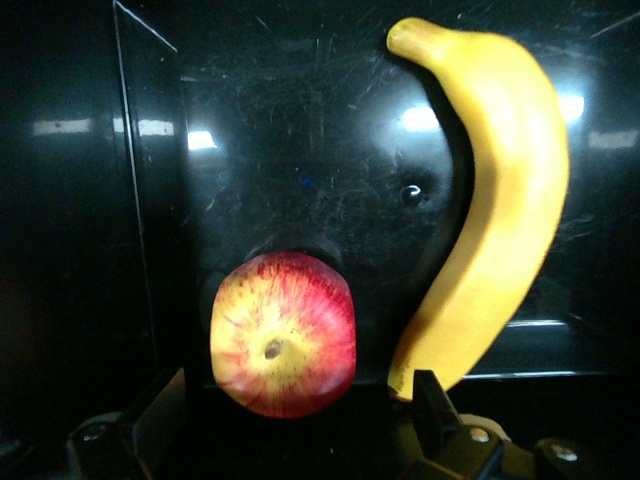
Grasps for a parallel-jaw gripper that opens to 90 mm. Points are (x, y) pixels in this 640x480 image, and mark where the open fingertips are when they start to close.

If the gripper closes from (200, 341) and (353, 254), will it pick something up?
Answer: Yes

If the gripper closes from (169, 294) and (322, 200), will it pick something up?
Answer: No

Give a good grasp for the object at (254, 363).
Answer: [[203, 323], [374, 324]]

